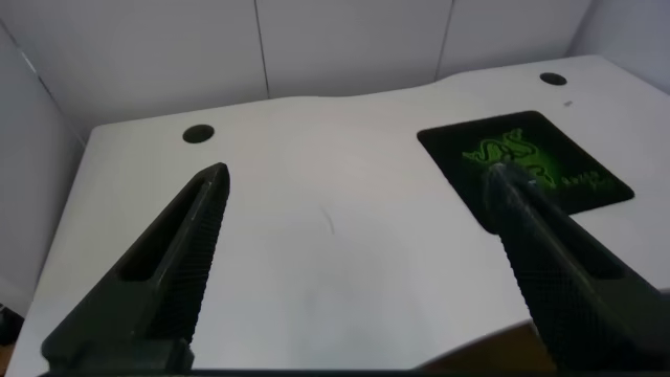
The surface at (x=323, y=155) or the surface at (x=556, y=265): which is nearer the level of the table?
The surface at (x=323, y=155)
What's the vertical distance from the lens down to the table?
~396 millimetres
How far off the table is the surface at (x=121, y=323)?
~330 millimetres
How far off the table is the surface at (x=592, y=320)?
~326 millimetres
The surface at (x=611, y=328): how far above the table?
~330 millimetres
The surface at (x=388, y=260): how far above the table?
~0 millimetres
